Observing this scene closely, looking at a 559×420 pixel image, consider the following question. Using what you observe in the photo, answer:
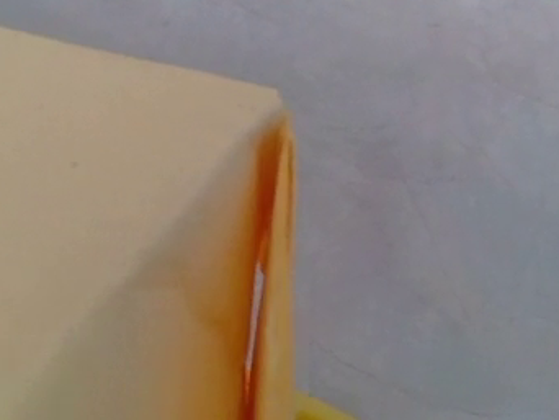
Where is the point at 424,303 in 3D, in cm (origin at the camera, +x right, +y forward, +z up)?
(5.0, 23.2, -3.3)

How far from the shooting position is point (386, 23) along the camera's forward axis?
0.292 m

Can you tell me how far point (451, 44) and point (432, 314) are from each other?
0.420 feet

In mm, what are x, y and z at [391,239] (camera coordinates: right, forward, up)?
(41, 242, -11)

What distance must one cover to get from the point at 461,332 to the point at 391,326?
25 millimetres

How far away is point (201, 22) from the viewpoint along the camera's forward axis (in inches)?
10.89

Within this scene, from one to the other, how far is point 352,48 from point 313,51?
1.8cm

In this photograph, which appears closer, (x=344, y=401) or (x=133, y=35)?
(x=344, y=401)

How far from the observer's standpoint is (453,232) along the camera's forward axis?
0.247 meters

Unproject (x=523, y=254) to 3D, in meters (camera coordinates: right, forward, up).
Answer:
(0.090, 0.247, -0.016)

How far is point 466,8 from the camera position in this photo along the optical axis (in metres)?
0.303

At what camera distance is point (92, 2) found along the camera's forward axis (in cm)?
27.3

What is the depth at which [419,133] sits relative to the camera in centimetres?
26.6

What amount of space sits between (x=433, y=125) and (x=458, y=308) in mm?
78

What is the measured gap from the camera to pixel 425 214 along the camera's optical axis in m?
0.249

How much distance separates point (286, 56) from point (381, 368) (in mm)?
134

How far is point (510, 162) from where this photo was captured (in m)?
0.266

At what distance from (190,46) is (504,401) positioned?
181 millimetres

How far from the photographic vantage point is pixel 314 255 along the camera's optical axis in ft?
0.767
